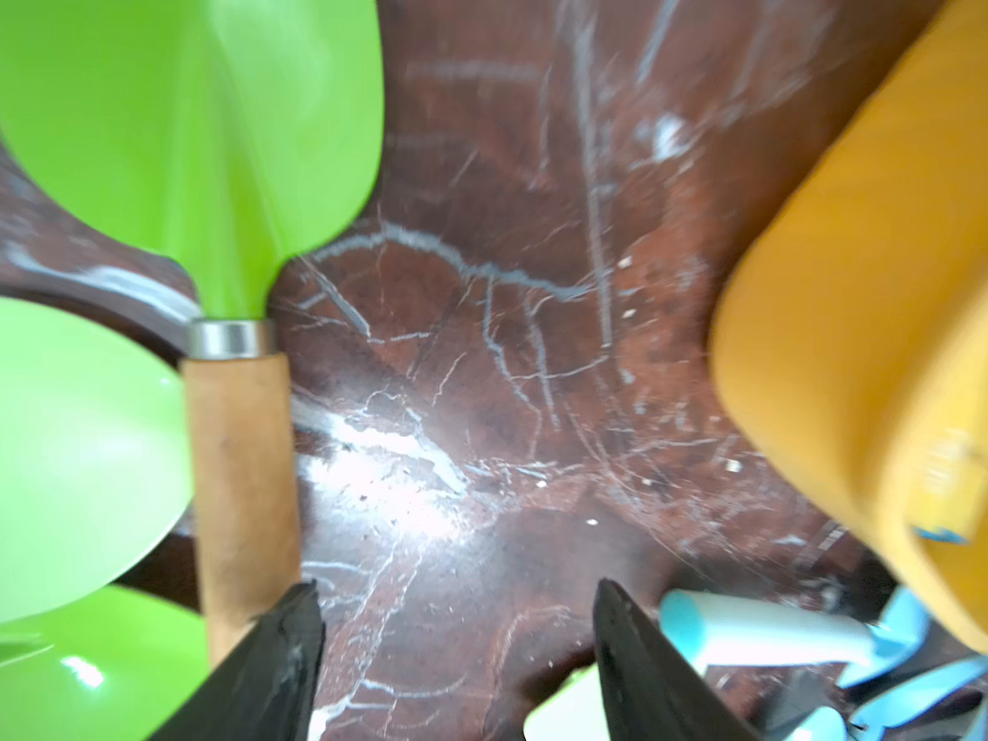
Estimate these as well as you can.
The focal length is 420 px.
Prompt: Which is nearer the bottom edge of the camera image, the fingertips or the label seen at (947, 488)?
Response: the fingertips

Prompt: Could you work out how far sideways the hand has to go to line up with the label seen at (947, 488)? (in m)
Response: 0.159 meters right

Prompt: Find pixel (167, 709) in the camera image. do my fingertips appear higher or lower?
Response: higher

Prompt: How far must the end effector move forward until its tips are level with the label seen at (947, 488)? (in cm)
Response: 4.0 centimeters

